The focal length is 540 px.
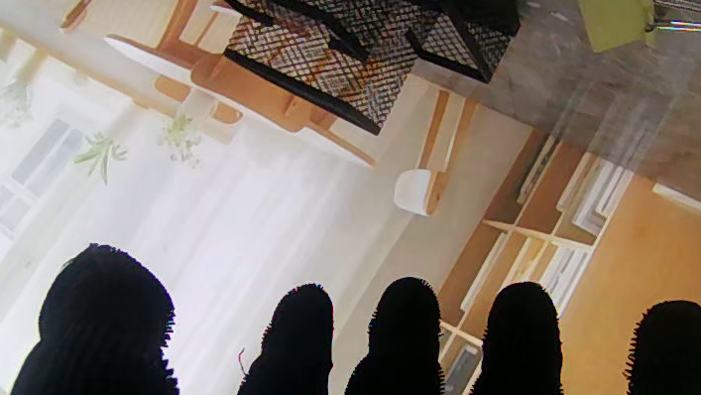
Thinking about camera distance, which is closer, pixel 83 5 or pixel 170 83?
pixel 170 83

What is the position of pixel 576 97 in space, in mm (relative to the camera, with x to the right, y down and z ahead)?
(172, -75, 408)

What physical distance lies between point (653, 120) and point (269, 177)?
38.2 centimetres

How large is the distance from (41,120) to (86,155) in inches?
4.02

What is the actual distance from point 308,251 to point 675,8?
409 mm

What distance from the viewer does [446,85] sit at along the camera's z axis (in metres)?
0.584

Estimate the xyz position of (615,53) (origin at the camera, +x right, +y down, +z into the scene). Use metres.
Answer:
(0.148, -0.080, 0.301)

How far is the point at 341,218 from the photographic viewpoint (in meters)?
0.574

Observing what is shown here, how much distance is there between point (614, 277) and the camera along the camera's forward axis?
502mm

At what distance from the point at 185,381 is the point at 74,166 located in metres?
0.305

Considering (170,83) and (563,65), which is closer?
(563,65)

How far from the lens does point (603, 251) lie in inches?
20.09

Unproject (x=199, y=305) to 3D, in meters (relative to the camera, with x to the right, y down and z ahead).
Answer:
(-0.159, 0.115, 0.578)

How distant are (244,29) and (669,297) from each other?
44.0 cm

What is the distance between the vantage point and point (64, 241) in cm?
64.3

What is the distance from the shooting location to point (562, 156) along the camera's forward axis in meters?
0.545

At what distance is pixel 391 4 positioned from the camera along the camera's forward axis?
0.986 feet

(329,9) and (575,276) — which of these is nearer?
(329,9)

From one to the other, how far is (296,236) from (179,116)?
215 millimetres

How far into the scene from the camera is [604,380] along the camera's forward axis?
479 mm

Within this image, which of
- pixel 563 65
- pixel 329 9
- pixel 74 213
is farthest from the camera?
pixel 74 213

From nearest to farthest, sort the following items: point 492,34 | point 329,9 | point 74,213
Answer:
1. point 329,9
2. point 492,34
3. point 74,213

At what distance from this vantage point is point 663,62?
0.925 ft
